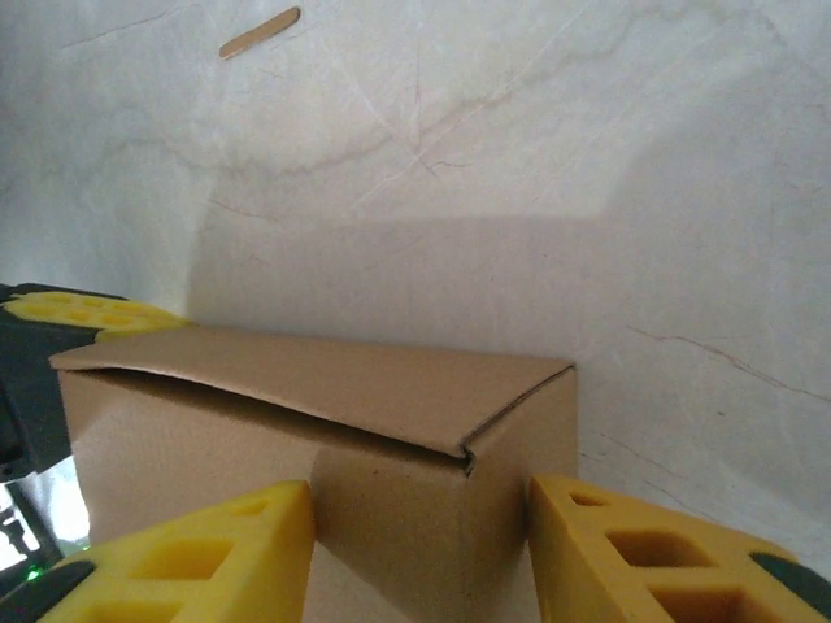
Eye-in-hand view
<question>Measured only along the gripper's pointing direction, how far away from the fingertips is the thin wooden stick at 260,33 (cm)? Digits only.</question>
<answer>11.2</answer>
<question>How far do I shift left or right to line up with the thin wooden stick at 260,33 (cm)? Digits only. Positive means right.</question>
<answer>-4.8</answer>
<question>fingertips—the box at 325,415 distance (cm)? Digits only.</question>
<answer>2.4</answer>
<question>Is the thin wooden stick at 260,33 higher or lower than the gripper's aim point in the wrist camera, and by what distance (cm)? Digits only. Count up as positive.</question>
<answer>8.1</answer>
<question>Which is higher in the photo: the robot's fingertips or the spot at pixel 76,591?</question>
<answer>the robot's fingertips</answer>
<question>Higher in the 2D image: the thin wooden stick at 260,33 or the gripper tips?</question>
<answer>the thin wooden stick at 260,33</answer>
